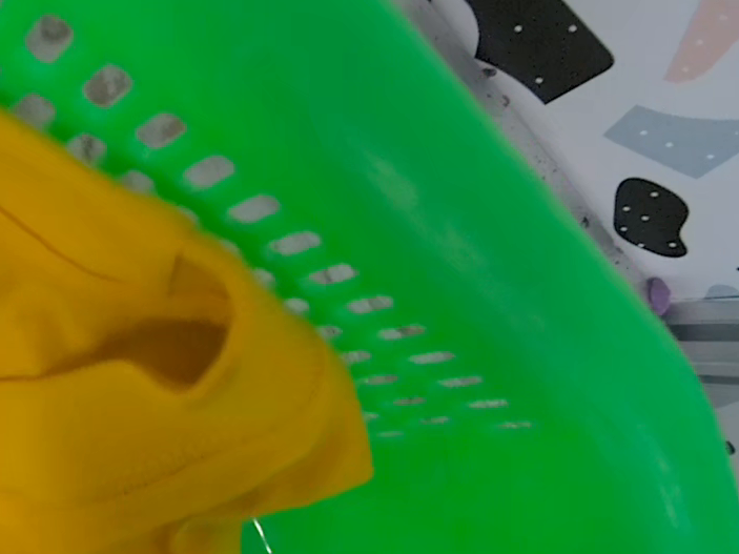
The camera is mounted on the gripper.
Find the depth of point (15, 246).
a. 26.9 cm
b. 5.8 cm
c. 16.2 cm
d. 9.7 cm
d. 9.7 cm
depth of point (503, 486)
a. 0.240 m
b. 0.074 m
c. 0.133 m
c. 0.133 m
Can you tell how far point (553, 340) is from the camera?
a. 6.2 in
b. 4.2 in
b. 4.2 in
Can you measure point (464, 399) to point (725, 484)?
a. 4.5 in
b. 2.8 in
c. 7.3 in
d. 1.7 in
d. 1.7 in
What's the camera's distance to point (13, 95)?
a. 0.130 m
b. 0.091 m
b. 0.091 m
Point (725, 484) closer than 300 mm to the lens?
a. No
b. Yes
b. Yes
